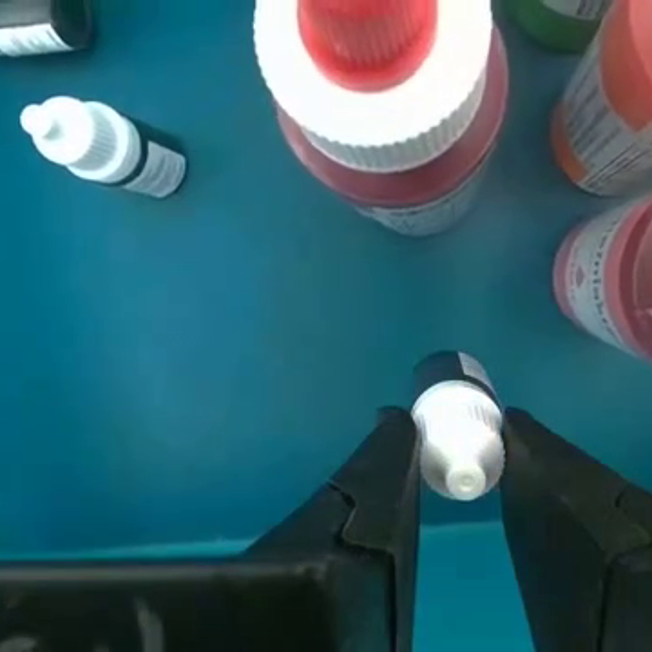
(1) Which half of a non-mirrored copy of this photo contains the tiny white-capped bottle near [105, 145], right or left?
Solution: left
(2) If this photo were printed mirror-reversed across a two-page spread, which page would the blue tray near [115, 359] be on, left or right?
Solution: right
